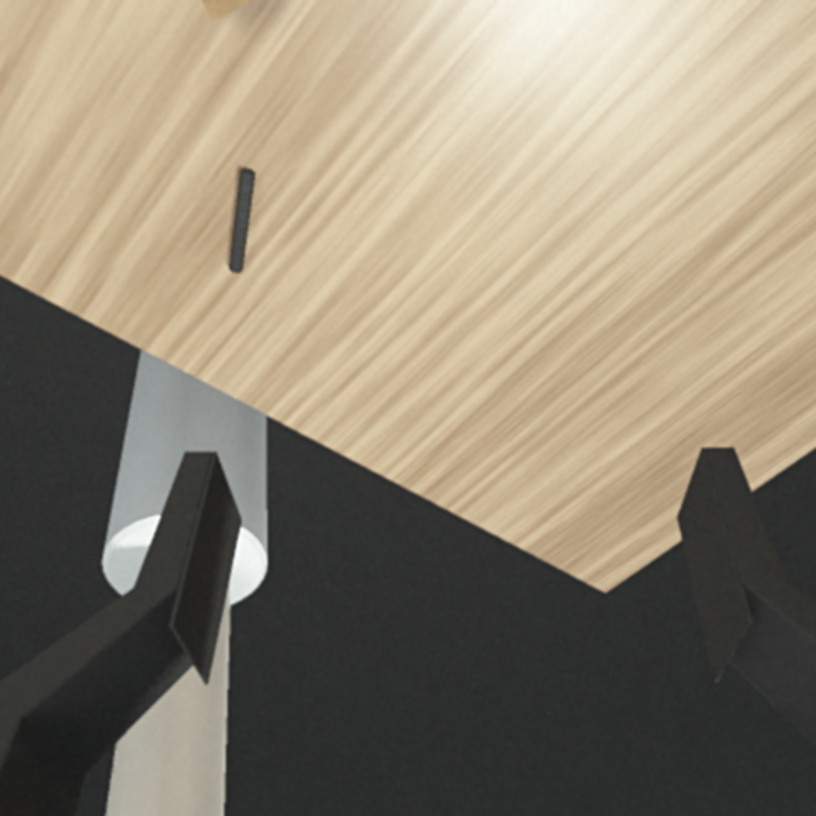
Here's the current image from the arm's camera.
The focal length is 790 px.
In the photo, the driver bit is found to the left of the gripper.
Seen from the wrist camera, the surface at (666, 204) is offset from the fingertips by 0.099 m to the right.
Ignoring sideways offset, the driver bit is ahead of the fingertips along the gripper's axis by 0.198 m.
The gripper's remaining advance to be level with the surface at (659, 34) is 0.240 m.
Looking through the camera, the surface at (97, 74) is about 0.288 m away.
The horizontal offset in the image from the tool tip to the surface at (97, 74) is 0.131 m to the left.
